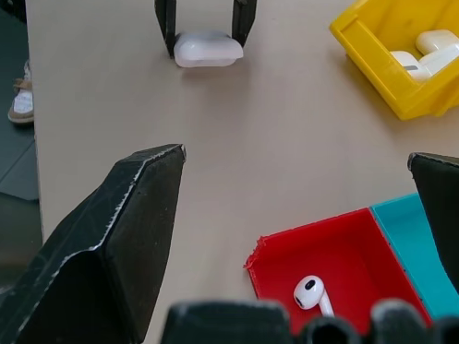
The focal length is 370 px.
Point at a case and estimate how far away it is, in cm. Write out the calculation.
Position in the image: (209, 51)
Endpoints: (173, 50), (242, 47)
Apparent span = sqrt((242 - 173)**2 + (50 - 47)**2) = 69 px
True span ~ 5.8 cm
Distance from the camera = focal length * true span / apparent span = 370 * 5.8 / 69 = 31.1 cm
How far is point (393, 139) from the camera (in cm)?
31.9
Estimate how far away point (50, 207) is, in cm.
21.2
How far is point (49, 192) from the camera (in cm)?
21.9
